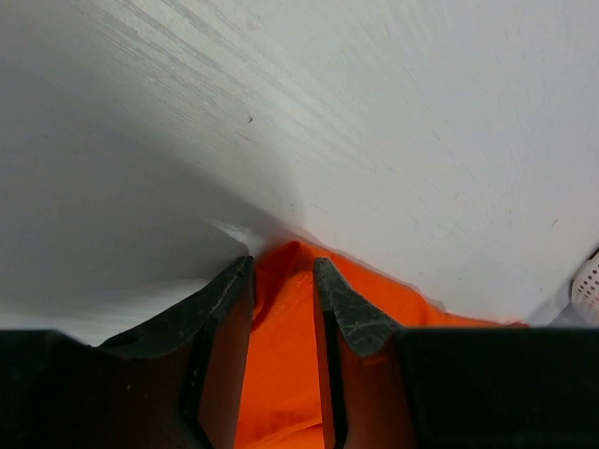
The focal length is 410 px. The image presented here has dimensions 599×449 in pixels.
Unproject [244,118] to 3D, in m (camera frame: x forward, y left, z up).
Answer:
(0.113, 0.015, 0.029)

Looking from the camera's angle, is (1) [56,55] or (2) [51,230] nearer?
(1) [56,55]

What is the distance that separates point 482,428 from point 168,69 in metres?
0.092

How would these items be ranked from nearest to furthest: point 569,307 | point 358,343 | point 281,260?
point 358,343 < point 281,260 < point 569,307

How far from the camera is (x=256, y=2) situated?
0.095 m

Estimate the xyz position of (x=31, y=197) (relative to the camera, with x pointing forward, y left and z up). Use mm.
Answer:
(92, 61, 6)

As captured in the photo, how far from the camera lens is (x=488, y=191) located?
0.798 feet

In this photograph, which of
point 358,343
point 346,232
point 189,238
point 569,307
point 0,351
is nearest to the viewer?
point 0,351

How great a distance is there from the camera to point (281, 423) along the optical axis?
0.235m

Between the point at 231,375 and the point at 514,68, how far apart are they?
0.171 m

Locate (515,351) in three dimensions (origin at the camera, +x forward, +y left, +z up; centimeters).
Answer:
(3.4, -1.8, -1.0)

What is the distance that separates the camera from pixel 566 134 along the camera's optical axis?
0.856ft

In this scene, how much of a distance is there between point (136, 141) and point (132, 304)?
57 mm

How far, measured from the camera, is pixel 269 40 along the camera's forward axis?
0.103 meters

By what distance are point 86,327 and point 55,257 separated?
0.101 ft

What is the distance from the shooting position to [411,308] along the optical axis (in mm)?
258

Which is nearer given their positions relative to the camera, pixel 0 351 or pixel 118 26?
pixel 0 351

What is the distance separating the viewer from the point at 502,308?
468 mm

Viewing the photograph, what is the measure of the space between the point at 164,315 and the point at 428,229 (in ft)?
0.554

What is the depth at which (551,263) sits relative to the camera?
1.578 feet

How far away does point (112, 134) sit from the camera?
3.71 inches

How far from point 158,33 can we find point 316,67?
46 mm

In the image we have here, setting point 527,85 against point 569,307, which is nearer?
point 527,85
